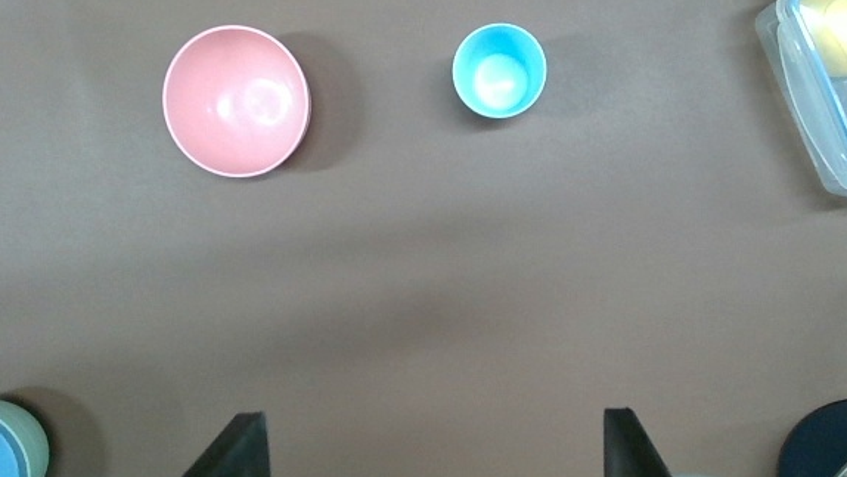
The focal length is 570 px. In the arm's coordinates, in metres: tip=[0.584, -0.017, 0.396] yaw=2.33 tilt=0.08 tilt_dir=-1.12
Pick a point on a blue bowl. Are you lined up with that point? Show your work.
Blue bowl: at (499, 65)
Going straight down, the gripper lands at: (494, 232)
Gap right in the picture: about 0.007 m
Gap up in the picture: about 0.159 m
Picture right, in the arm's axes = (cos(yaw), sin(yaw)) = (cos(2.33), sin(2.33)) = (-0.688, 0.725)
Picture up, in the arm's axes = (-sin(yaw), cos(yaw)) = (-0.725, -0.688)
Move = gap right * picture right + gap up * picture up = 0.007 * (-0.688, 0.725) + 0.159 * (-0.725, -0.688) = (-0.120, -0.104) m
Target = tip + move = (0.584, -0.017) + (-0.120, -0.104) = (0.464, -0.121) m
Length of the move = sqrt((-0.120)^2 + (-0.104)^2) = 0.159 m
Lined up (within 0.02 m)? 0.159 >= 0.02, so no
